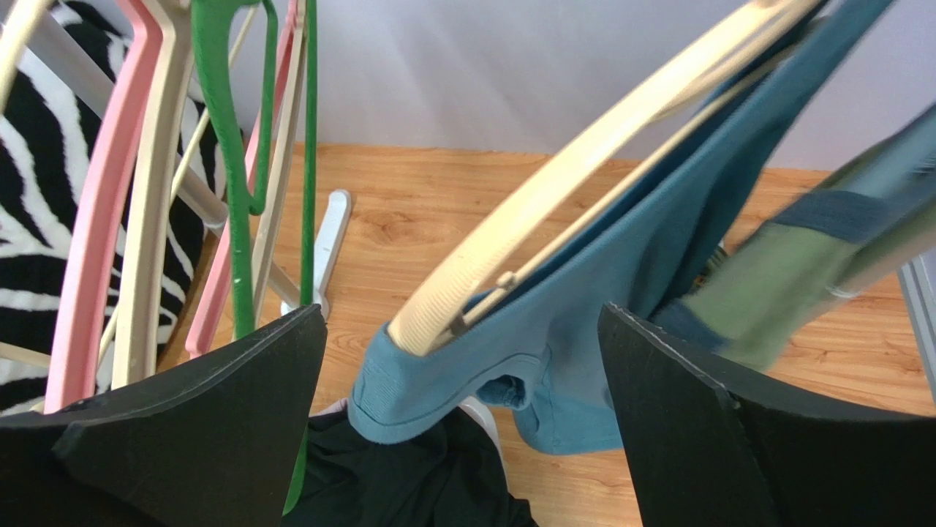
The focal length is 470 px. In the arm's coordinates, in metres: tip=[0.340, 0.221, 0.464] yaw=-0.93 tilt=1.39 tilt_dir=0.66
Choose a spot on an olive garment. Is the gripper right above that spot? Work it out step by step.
Olive garment: at (769, 296)
Where the gripper would land: (500, 453)
Gap right in the picture ≈ 0.116 m
Gap up in the picture ≈ 0.018 m
Picture right, in the arm's axes = (cos(yaw), sin(yaw)) = (cos(-0.93), sin(-0.93)) = (0.598, -0.802)
Picture up, in the arm's axes = (-sin(yaw), cos(yaw)) = (0.802, 0.598)
Move = gap right × picture right + gap up × picture up = 0.116 × (0.598, -0.802) + 0.018 × (0.802, 0.598) = (0.084, -0.082) m
Goal = tip + move = (0.340, 0.221) + (0.084, -0.082) = (0.424, 0.139) m
Distance to move = √(0.084² + (-0.082)²) = 0.117 m
Lined up (within 0.02 m)? 0.117 ≥ 0.02, so no
